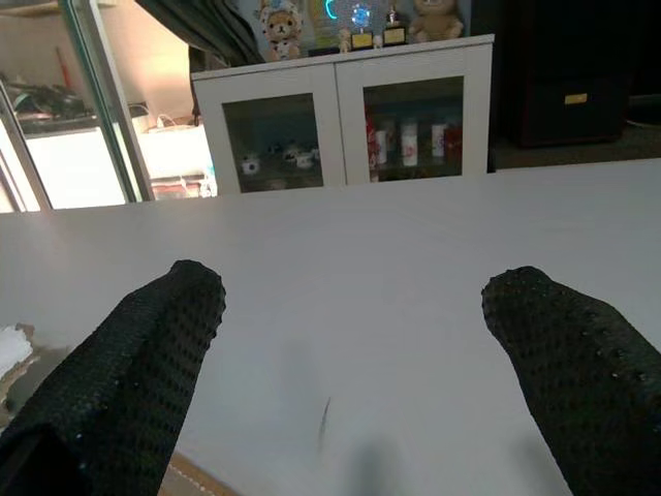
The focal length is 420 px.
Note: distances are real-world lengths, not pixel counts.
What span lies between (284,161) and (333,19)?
1.365 ft

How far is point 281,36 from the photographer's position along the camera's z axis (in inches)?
44.89

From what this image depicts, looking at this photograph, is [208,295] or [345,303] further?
[345,303]

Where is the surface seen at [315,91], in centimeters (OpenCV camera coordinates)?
(-3.2, -35.4, 96.8)

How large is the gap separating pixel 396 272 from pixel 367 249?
0.054m

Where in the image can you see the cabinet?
[347,124]

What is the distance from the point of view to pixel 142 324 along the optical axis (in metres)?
0.070

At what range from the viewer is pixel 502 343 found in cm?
9.8

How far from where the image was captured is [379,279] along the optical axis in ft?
1.113

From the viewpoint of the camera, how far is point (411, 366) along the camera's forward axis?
0.239 meters

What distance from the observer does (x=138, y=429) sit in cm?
6.5

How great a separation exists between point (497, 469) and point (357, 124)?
899 millimetres

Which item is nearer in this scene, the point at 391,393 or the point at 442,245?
the point at 391,393

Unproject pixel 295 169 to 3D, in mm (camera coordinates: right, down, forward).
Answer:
(-89, -196, 1112)

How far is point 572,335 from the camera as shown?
73 millimetres

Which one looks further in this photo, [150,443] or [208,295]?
[208,295]

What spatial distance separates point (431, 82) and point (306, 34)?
1.395ft

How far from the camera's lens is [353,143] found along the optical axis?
1.011 m
